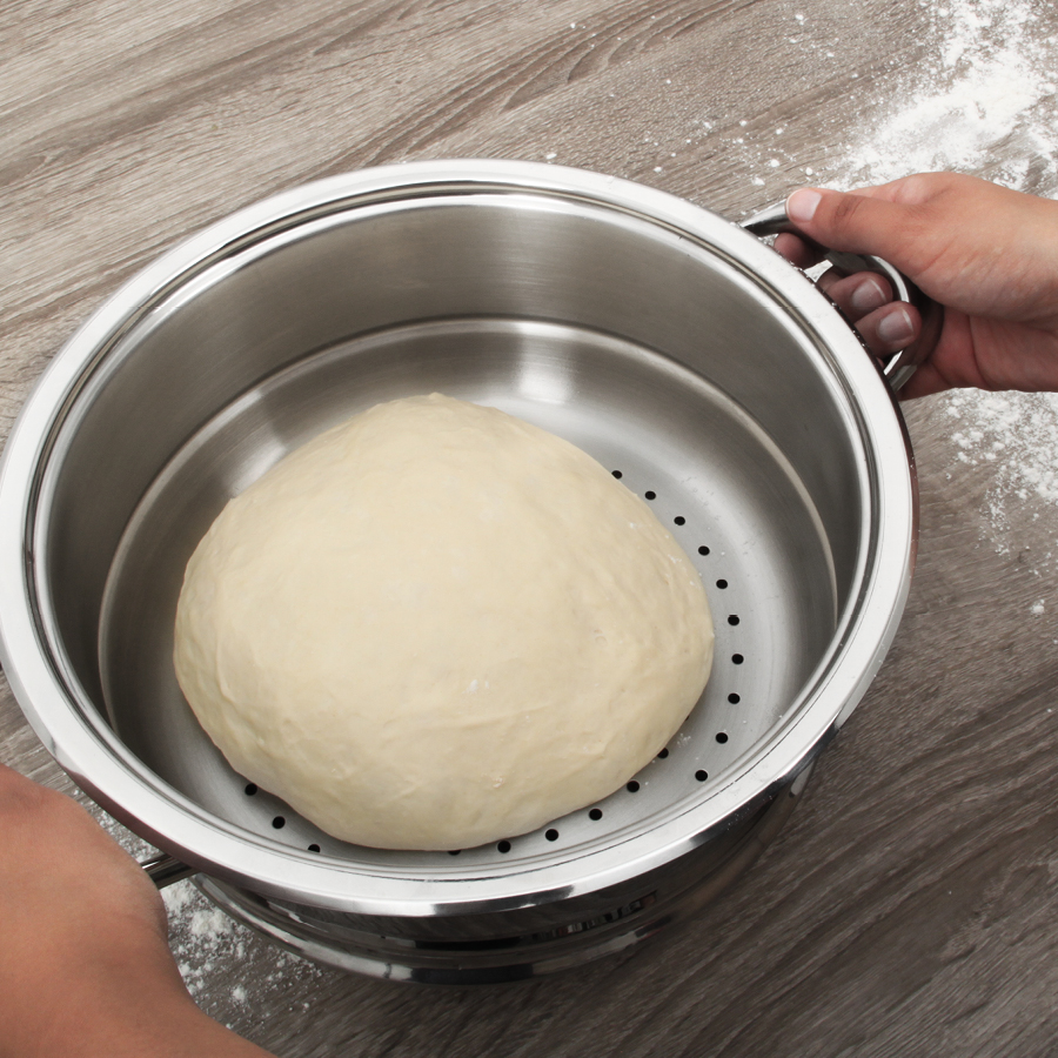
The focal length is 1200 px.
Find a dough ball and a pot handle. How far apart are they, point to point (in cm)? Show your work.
Dough ball: at (437, 629), depth ≈ 42.4 cm
Pot handle: at (878, 266), depth ≈ 47.7 cm
Gap in the image plane ≈ 22.1 cm
Depth gap = 47.7 - 42.4 = 5.3 cm
Distance = √(gap in the image plane² + depth gap²) = √(22.1² + 5.3²) = 22.7 cm
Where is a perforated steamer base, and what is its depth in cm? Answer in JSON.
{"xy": [629, 442], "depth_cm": 54.9}
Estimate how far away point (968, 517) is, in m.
0.52
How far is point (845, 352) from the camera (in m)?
0.42
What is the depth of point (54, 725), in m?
0.36
